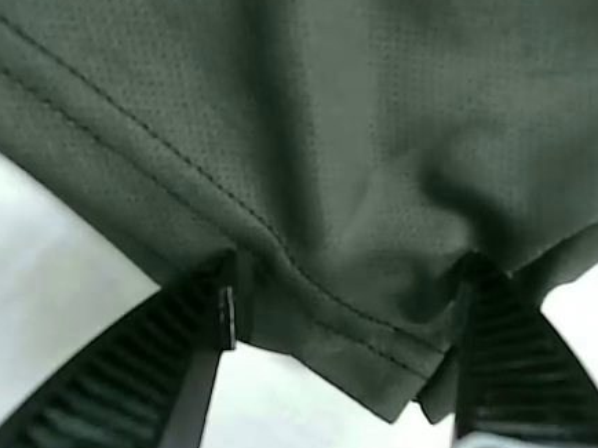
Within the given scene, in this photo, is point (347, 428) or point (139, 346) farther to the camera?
point (347, 428)

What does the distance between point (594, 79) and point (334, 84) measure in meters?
0.052

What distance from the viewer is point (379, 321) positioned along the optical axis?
141 millimetres

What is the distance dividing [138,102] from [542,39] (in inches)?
3.01

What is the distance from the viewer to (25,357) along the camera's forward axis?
13.9cm

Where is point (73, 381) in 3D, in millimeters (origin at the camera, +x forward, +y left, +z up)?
(89, 32, -22)

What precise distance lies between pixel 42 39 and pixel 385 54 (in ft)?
0.201

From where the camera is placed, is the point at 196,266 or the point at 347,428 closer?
the point at 196,266

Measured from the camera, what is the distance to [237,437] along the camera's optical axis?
162mm

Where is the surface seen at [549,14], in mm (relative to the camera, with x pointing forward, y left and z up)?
(115, -46, 39)

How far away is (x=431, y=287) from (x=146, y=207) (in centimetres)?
6.4

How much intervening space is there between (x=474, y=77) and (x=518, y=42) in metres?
0.010

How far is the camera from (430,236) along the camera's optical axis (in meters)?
0.132

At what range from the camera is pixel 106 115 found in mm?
112

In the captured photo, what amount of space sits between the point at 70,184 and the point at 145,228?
17 mm

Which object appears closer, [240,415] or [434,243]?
[434,243]

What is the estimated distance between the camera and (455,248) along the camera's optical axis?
13.4 cm

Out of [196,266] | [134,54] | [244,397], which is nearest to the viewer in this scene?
[134,54]

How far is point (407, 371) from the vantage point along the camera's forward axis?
146mm

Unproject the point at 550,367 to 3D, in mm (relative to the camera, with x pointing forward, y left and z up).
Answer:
(94, -37, -21)

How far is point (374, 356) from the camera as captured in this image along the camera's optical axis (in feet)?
0.472

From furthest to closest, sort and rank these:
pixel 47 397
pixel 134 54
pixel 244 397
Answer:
pixel 244 397 > pixel 134 54 > pixel 47 397

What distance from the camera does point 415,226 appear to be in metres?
0.131
